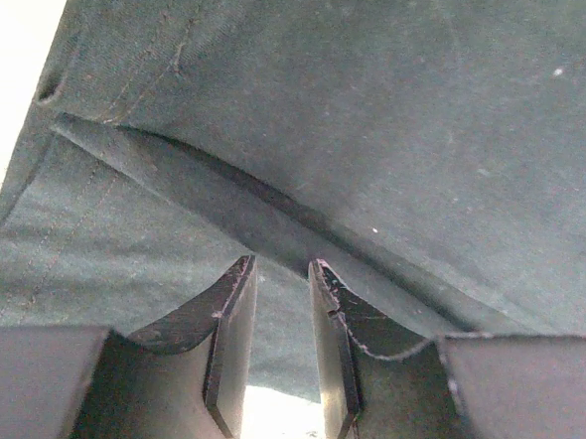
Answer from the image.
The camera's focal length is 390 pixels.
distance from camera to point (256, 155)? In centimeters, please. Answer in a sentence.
Along the camera's viewing axis, point (256, 155) is 14.7 centimeters out.
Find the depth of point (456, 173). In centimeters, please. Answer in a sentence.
In camera coordinates, point (456, 173) has a depth of 16.6 centimeters.
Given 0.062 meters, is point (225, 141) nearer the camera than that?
no
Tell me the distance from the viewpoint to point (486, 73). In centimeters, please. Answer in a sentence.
Relative to the camera, point (486, 73) sits at a depth of 14.2 centimeters.
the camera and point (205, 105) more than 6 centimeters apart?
yes
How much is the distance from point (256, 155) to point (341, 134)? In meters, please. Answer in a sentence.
Point (256, 155) and point (341, 134) are 0.033 meters apart.
